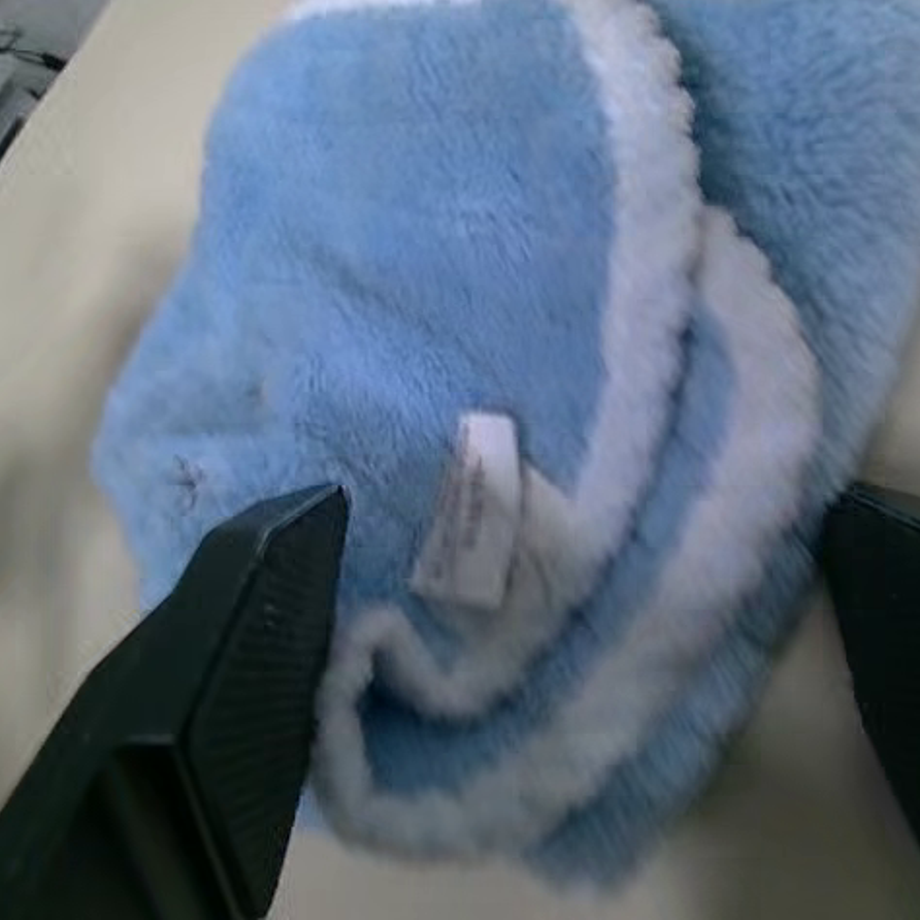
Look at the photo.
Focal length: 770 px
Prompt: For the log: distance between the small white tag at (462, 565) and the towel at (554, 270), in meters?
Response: approx. 0.037 meters

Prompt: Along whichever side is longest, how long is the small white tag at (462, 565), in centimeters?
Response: approx. 2.3 centimeters

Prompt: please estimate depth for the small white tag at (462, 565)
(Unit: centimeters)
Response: approx. 9.0 centimeters

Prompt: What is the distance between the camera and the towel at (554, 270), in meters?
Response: approx. 0.092 meters

